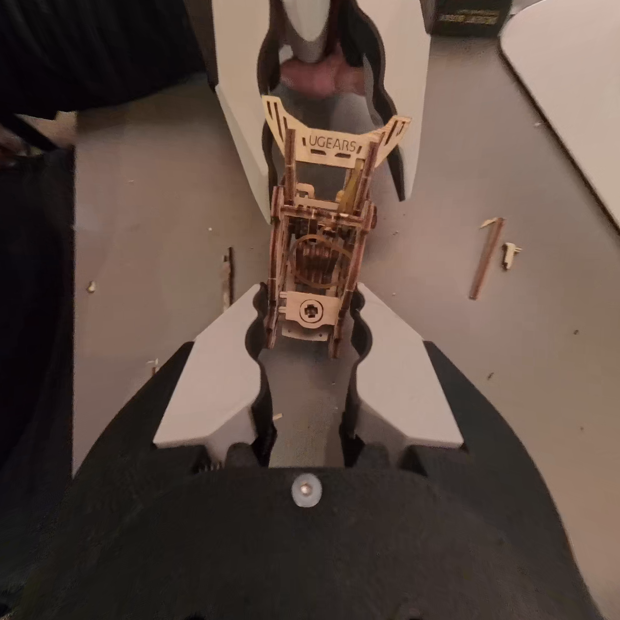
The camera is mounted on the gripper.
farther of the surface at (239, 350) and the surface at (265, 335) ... The surface at (265, 335).
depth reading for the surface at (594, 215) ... 15.2 cm.
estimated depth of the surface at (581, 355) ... 13.9 cm.
